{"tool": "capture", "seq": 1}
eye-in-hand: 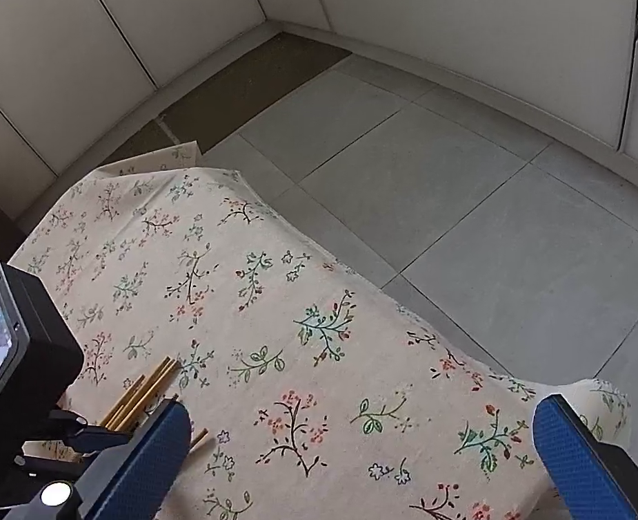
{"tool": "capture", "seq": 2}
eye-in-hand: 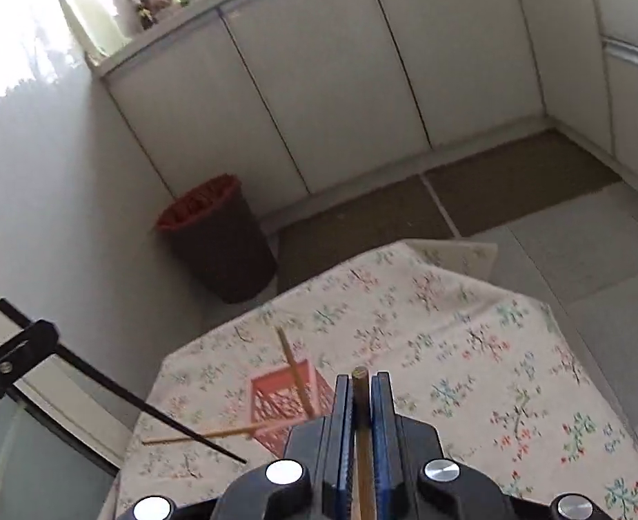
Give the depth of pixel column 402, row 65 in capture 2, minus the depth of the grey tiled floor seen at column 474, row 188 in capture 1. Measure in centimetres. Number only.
46.0
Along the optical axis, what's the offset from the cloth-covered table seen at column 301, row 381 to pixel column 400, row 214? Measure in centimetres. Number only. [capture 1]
40.1
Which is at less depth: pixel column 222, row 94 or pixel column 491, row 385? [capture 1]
pixel column 491, row 385
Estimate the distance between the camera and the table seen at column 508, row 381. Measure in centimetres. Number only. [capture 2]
40.2
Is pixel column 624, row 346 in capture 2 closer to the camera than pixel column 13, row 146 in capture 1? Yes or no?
Yes.
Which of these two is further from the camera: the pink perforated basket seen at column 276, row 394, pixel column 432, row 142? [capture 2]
pixel column 432, row 142
